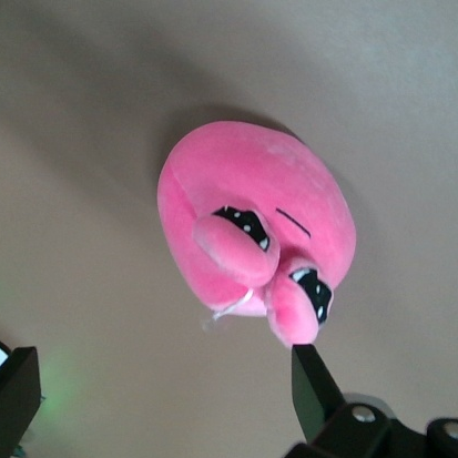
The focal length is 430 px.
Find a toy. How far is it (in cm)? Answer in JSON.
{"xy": [256, 220], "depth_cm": 29.5}
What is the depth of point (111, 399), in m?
0.603
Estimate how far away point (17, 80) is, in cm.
46.4
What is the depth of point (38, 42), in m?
0.443
